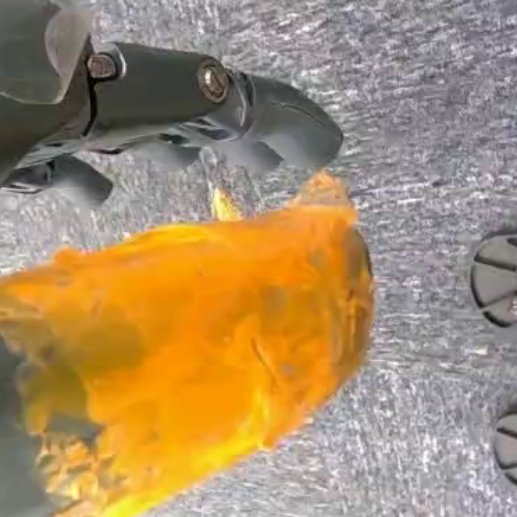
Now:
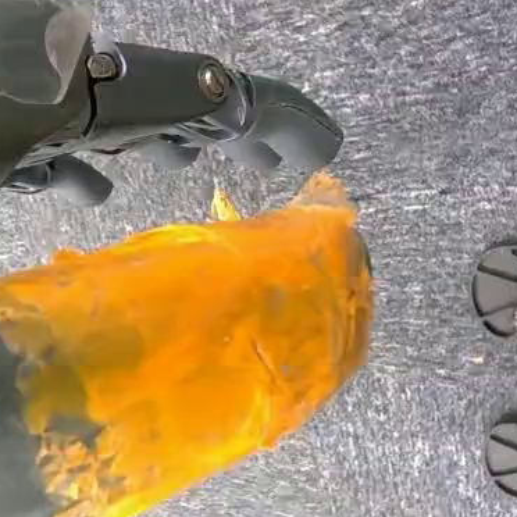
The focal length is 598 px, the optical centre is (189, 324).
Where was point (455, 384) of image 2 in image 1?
[459, 377]
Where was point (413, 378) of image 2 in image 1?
[417, 373]
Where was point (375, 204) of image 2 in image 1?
[369, 200]
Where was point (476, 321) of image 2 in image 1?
[476, 313]
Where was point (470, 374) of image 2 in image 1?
[474, 366]
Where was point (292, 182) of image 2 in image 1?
[285, 182]
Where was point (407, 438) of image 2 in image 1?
[415, 434]
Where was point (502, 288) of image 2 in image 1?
[500, 278]
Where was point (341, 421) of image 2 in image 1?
[347, 419]
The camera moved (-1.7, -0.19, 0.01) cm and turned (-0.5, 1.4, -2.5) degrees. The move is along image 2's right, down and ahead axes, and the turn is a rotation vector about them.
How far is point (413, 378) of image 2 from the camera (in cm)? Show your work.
In image 1: (417, 373)
Lens distortion: small
Without the rotation = (417, 373) rotated by (0.5, -1.4, 2.5) degrees = (398, 377)
Shift in x = 398 − 413 = -15 px
Pixels from centre = 398 − 189 = 209 px
Depth = (focal length × move right − pixels from centre × move ahead) / shift = (598 × (-1.7) − 209 × 0.01) / (-15) = (-1016.6 − 2.09) / (-15) = -1018.69 / (-15) = 67.9 cm
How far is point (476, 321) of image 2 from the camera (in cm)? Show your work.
In image 1: (476, 313)
Lens distortion: small
Without the rotation = (476, 313) rotated by (0.5, -1.4, 2.5) degrees = (459, 320)
Shift in x = 459 − 476 = -17 px
Pixels from centre = 459 − 189 = 270 px
Depth = (focal length × move right − pixels from centre × move ahead) / shift = (598 × (-1.7) − 270 × 0.01) / (-17) = (-1016.6 − 2.7) / (-17) = -1019.3 / (-17) = 60.0 cm
